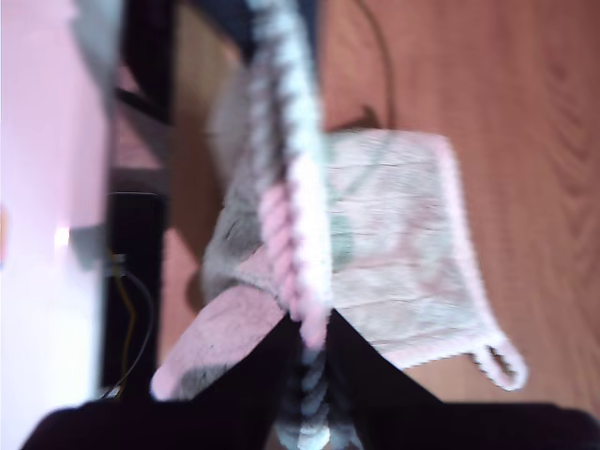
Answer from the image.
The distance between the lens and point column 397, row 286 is 9.8 in.
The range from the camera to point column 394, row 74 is 11.2 in.
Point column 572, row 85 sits 12.5 in from the camera.
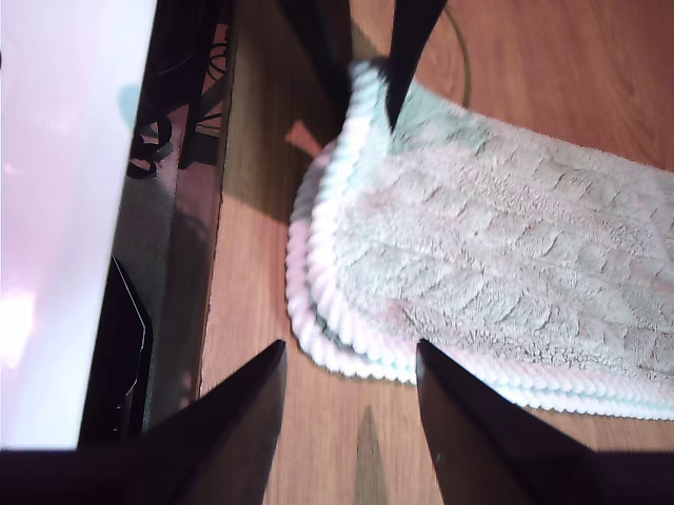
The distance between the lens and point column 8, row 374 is 5.3 in.
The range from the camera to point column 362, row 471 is 6.5 in.
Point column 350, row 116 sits 7.2 in from the camera.
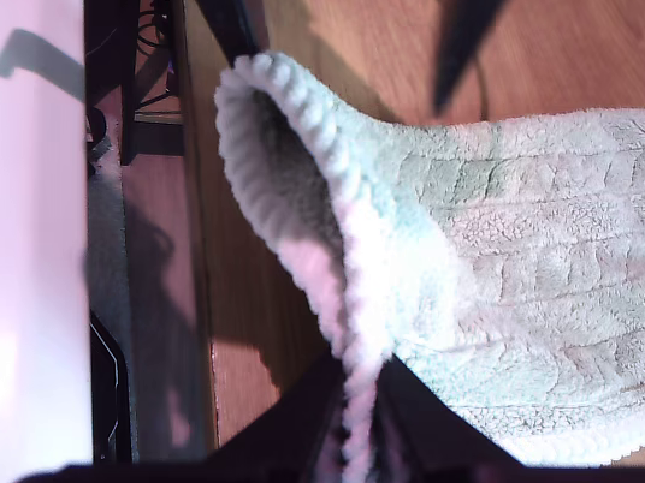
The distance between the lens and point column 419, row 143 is 8.2 in.
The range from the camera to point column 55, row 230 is 6.6 in.
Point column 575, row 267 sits 8.7 in from the camera.
